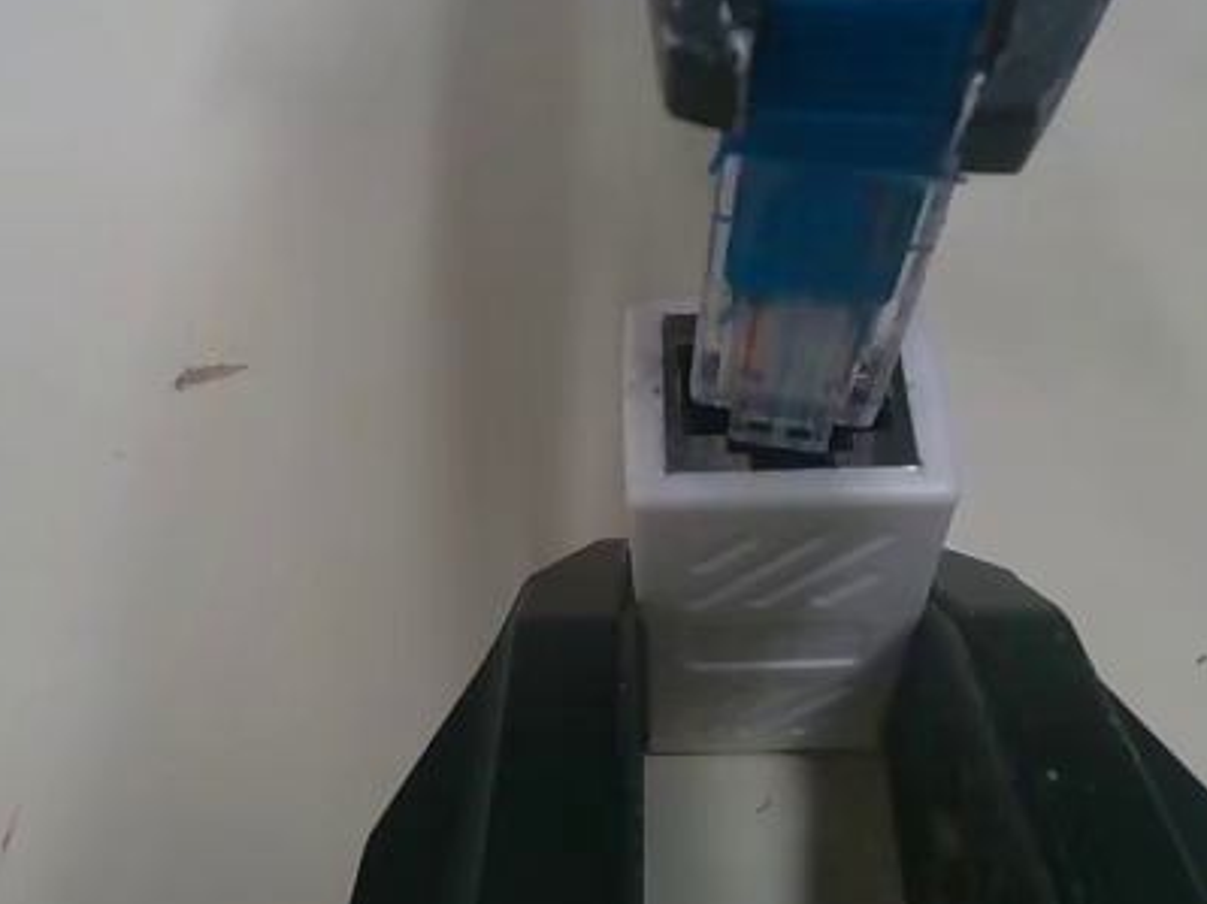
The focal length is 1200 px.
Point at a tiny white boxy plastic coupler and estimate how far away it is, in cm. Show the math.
Location: (788, 566)
Edge pixels: (630, 529), (948, 529)
Apparent span = 948 - 630 = 318 px
Real span ≈ 2.0 cm
Depth = focal length * real span / apparent span = 1200 * 2.0 / 318 = 7.5 cm
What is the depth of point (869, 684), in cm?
8.7
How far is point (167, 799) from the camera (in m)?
0.095
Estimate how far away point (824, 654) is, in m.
0.085
